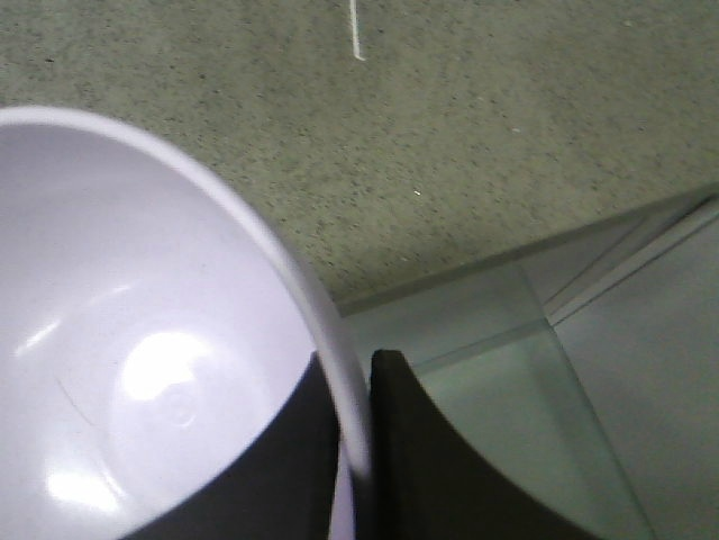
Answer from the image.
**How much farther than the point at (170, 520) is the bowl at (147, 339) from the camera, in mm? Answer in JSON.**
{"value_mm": 103}

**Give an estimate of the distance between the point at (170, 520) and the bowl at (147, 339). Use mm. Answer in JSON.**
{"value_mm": 111}

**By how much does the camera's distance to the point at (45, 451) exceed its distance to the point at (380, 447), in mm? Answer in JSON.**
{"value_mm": 65}

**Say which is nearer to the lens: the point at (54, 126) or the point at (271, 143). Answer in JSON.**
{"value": "point at (54, 126)"}

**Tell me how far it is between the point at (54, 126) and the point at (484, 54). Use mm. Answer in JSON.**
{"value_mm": 380}

